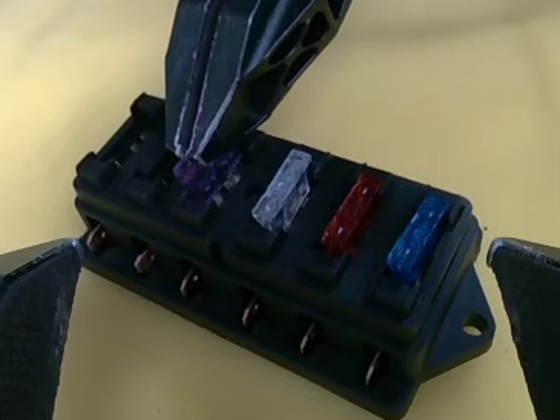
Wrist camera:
- How much distance separates the camera from the point at [349, 193]?
Options: 90mm | 132mm
- 132mm
- Figure out whether the point at [226, 403] or the point at [235, 89] is nearer the camera.
Options: the point at [235, 89] | the point at [226, 403]
- the point at [235, 89]
- Compute the norm of the vector from the point at [267, 25] to the point at [235, 89]. Answer in millimeters.
- 13mm
- Pick the farther one: the point at [267, 25] or the point at [534, 284].
Options: the point at [534, 284] | the point at [267, 25]
- the point at [267, 25]
- How far into the scene is the point at [504, 299], counting from the camera?
Options: 156mm | 103mm
- 103mm
- Let me know whether the point at [321, 270] is farther from the camera than 60mm.
Options: Yes | No
- Yes
